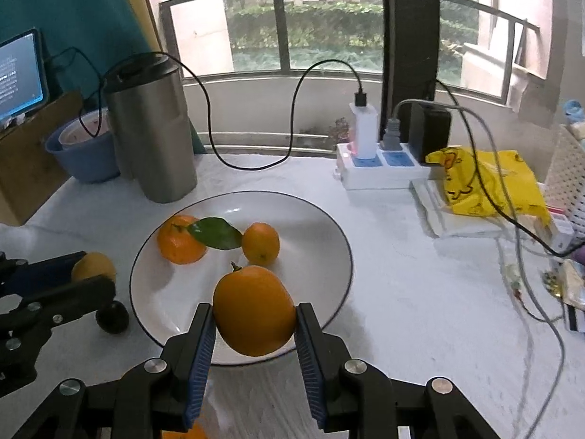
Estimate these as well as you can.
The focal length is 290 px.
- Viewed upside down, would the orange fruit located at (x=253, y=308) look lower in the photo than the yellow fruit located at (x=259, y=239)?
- no
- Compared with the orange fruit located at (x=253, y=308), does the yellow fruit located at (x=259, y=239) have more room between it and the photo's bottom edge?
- yes
